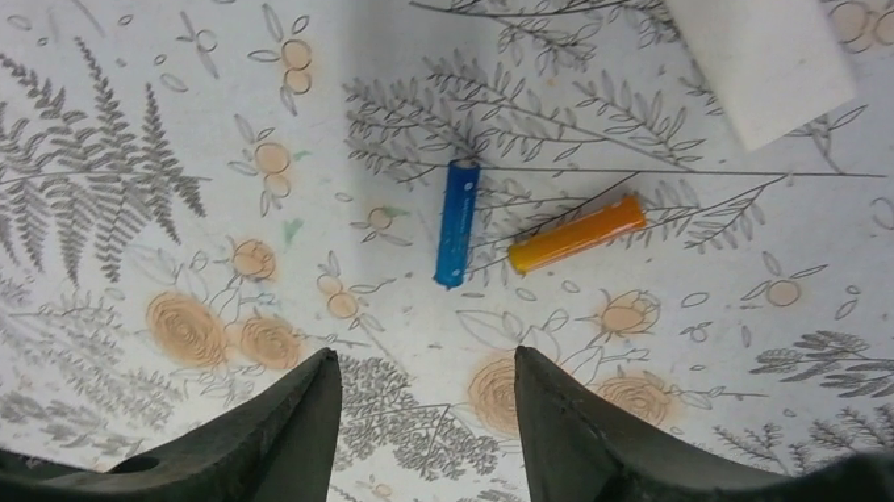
Question: If the blue battery @ column 460, row 189 were moved to the other side of the orange battery @ column 619, row 218, which way would it travel in the picture, left or right?
Answer: right

Question: To make the orange battery @ column 619, row 218 bump the blue battery @ column 460, row 189 by a sideways shove, should the shove go leftward or rightward, as the camera sees it?
Answer: leftward

